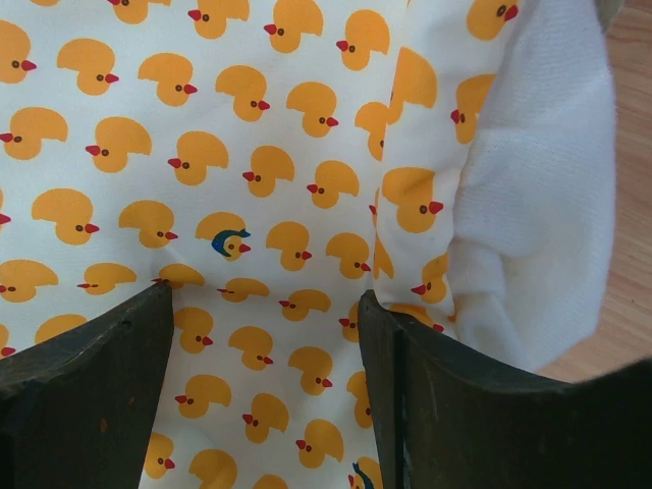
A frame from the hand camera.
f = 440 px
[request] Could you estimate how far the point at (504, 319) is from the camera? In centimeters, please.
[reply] approximately 12.7 cm
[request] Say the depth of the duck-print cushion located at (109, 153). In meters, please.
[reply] approximately 0.118 m
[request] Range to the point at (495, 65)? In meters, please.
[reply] approximately 0.110 m
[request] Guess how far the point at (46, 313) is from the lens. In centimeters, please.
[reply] approximately 12.2 cm
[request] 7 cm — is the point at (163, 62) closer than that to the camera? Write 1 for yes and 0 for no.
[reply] 0
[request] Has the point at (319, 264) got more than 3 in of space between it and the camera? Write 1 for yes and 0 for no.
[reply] 1
